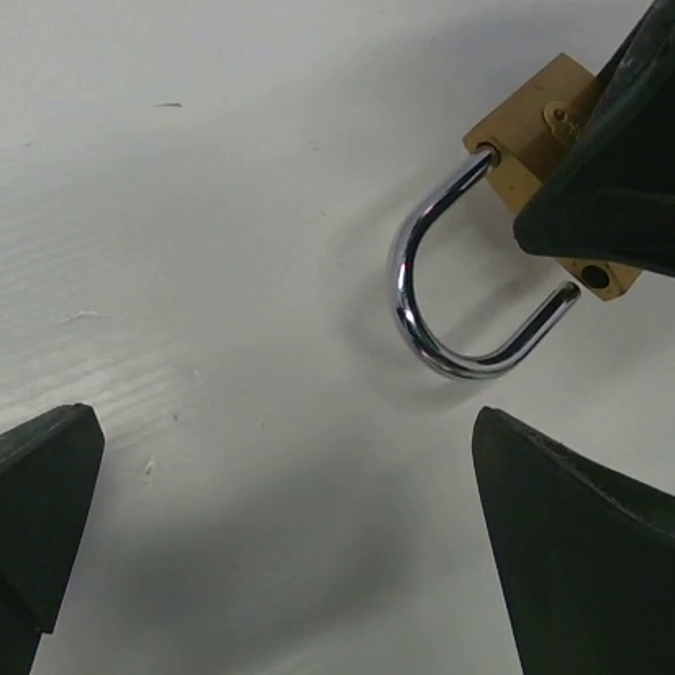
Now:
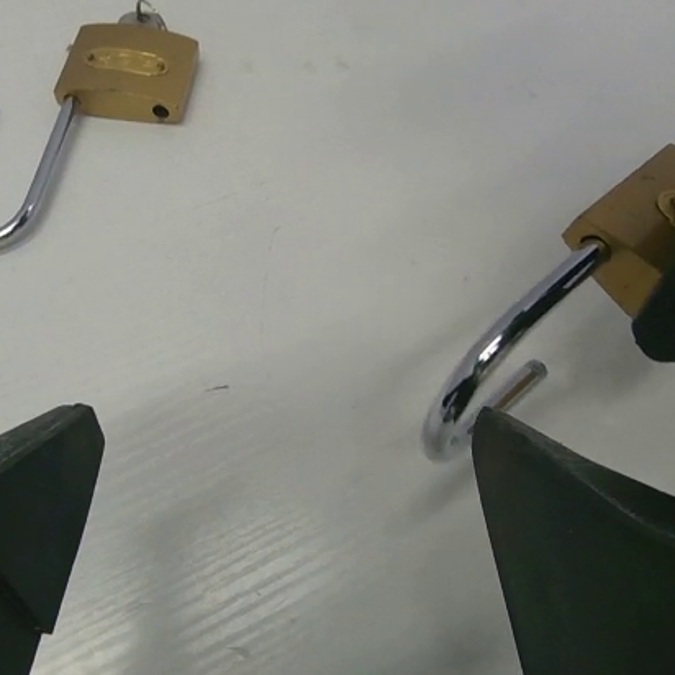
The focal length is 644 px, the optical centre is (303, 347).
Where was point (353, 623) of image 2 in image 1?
[301, 352]
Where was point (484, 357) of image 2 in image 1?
moved
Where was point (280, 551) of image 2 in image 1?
[232, 279]
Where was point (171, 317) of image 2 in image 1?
[116, 17]
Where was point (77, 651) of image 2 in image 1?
[11, 356]
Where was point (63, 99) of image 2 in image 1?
out of view
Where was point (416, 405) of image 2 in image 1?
[376, 157]
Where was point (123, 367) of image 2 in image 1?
[59, 64]
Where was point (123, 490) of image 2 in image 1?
[60, 198]
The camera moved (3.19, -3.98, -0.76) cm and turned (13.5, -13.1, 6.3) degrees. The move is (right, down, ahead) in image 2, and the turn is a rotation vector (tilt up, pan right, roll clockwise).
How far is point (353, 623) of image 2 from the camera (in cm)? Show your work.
Match in image 1: (301, 352)
Lens distortion: small
With the camera's turn undone = (301, 352) rotated by (-13.5, 13.1, -6.3) degrees = (463, 501)
Shift in y = 501 − 623 = -122 px
Pixels from centre = 501 − 347 = 154 px
Depth = (focal length × move down − pixels from centre × move ahead) / shift = (644 × (-3.98) − 154 × (-0.76)) / (-122) = (-2563.12 − (-117.04)) / (-122) = -2446.08 / (-122) = 20.0 cm
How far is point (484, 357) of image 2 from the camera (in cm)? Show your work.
Match in image 1: it moved, so can't triangulate
Depth by eye ≈ 15.1 cm
